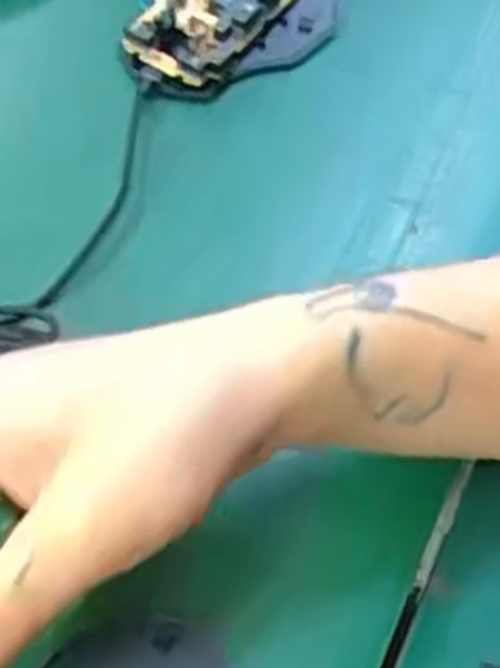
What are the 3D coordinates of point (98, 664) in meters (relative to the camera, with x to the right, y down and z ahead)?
(-0.047, 0.102, 0.320)

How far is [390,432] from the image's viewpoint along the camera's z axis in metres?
0.30

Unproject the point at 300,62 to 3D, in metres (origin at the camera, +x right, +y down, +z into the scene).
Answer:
(0.023, -0.119, 0.475)

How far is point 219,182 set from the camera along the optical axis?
18.70 inches

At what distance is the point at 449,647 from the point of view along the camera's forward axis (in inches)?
12.62

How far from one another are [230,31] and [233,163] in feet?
0.18

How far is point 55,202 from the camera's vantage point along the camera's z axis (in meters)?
0.51

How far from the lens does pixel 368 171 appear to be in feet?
1.93

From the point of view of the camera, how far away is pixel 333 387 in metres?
0.28

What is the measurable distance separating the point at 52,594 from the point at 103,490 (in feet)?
0.09

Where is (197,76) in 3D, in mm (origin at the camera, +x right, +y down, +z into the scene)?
(-21, -106, 446)

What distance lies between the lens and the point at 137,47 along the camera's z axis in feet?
1.50

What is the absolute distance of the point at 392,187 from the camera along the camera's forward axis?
0.59 metres

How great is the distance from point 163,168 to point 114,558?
224 mm

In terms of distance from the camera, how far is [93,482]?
262 mm

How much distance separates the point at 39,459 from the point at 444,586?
140 mm
